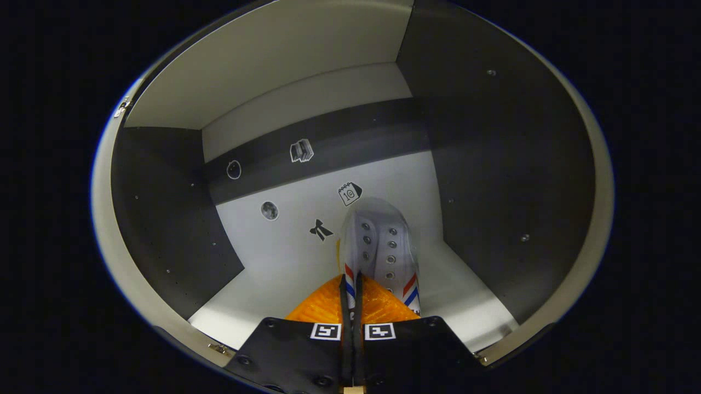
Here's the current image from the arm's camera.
Along the viewing direction, how far away is pixel 337,99? Answer in cm.
Pixel 337,99 sits 27.6 cm from the camera.
How far is pixel 337,99 from pixel 484,150? Answer in cm.
The Euclidean distance from pixel 337,99 to pixel 484,150 measures 26.7 cm.
Work out how far pixel 446,294 is from pixel 211,172. Answer in cm.
The distance from pixel 446,294 to pixel 211,172 is 53.2 cm.
I want to know how far pixel 453,98 is from the camera. Answer in cm.
Pixel 453,98 is at a depth of 14.8 cm.
Pixel 413,73 and pixel 246,148: distance? Answer in cm.
distance from pixel 413,73 to pixel 246,148 is roughly 36.0 cm
Farther one, pixel 413,73 or pixel 246,148?
Of pixel 413,73 and pixel 246,148, the one with the larger depth is pixel 246,148.
Between pixel 211,172 and pixel 484,150, which is nearer the lens?
Measured from the camera, the closer of pixel 484,150 and pixel 211,172 is pixel 484,150.
